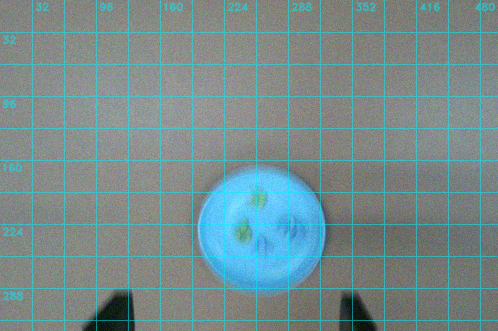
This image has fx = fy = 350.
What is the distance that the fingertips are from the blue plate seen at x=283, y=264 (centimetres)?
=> 41.8
